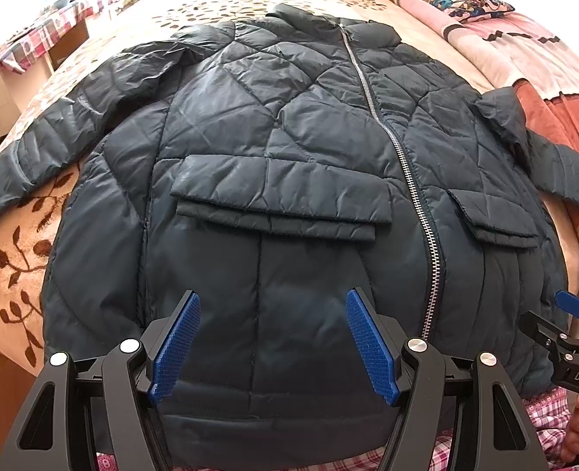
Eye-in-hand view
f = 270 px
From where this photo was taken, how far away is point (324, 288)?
about 15.4 centimetres
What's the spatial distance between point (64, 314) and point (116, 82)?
about 23.3 centimetres
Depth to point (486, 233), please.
about 17.5 centimetres
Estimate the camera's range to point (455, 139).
about 25.5 centimetres
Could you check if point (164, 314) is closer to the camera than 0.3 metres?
yes
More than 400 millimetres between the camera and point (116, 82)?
no
